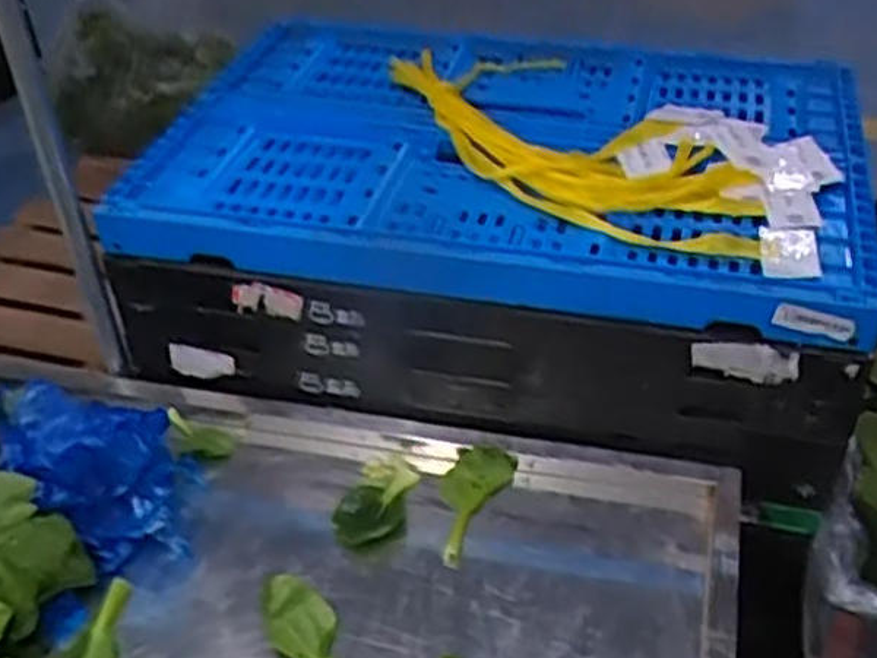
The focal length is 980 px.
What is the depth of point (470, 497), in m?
0.74
